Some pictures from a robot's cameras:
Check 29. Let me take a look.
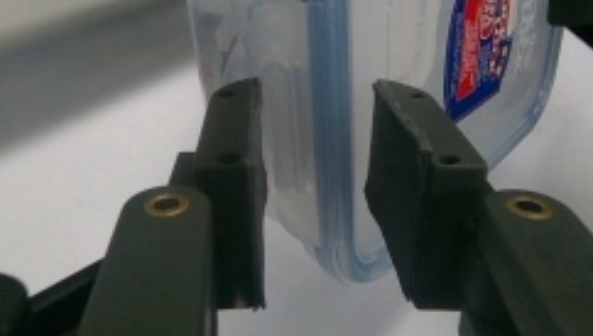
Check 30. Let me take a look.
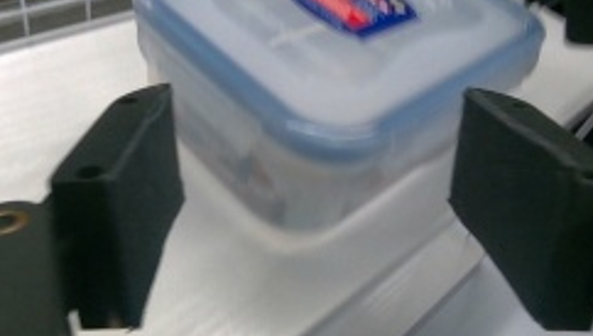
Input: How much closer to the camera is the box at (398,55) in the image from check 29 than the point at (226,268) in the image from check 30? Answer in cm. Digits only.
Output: 2.9
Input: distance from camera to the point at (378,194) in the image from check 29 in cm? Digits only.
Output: 10.4
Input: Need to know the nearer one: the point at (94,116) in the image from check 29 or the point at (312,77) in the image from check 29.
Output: point at (312,77) in the image from check 29
